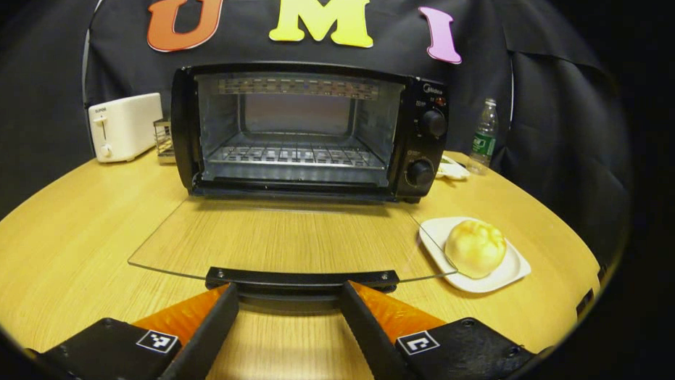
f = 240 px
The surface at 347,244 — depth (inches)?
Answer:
Relative to the camera, the surface at 347,244 sits at a depth of 9.0 in.
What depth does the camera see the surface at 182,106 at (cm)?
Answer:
The camera sees the surface at 182,106 at a depth of 19.5 cm.
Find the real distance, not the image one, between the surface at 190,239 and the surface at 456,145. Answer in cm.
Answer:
Between the surface at 190,239 and the surface at 456,145, the distance is 85.4 cm.
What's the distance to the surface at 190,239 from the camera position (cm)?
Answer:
The surface at 190,239 appears at a camera distance of 19.4 cm.
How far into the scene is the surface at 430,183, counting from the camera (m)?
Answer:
From the lens, the surface at 430,183 is about 0.286 m away.
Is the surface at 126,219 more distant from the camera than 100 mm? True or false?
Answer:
true
